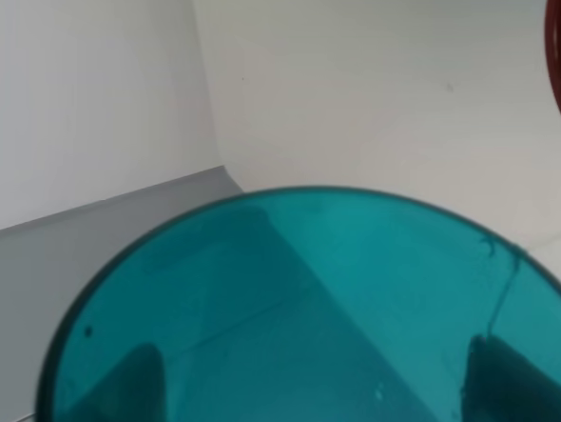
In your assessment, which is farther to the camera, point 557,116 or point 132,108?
point 132,108

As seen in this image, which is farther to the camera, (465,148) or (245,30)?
(245,30)

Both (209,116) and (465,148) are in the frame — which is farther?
(209,116)

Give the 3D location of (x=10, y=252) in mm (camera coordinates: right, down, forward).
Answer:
(-313, 49, 681)

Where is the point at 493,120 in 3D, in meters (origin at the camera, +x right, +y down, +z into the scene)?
(0.105, -0.045, 0.288)

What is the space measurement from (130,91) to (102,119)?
44mm

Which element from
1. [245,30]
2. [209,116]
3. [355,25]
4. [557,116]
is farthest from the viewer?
[209,116]

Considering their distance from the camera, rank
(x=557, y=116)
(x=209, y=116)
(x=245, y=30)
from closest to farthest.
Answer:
(x=557, y=116) < (x=245, y=30) < (x=209, y=116)

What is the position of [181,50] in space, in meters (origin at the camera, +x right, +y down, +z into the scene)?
(-0.109, -0.176, 0.638)

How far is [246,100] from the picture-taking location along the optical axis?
573mm

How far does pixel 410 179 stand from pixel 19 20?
0.413 meters

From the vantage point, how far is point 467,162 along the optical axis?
316 millimetres

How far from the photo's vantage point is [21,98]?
0.598 metres

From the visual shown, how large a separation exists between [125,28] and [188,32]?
0.068m

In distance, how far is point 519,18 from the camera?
0.828 feet

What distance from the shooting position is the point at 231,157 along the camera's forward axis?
679mm

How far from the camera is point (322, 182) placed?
1.596ft

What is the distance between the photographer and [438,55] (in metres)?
0.306

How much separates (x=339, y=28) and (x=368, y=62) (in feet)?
0.112

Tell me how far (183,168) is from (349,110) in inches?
14.28

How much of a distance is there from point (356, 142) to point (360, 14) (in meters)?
0.092

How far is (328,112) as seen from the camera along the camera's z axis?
43.6 centimetres

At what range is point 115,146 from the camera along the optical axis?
67.3cm
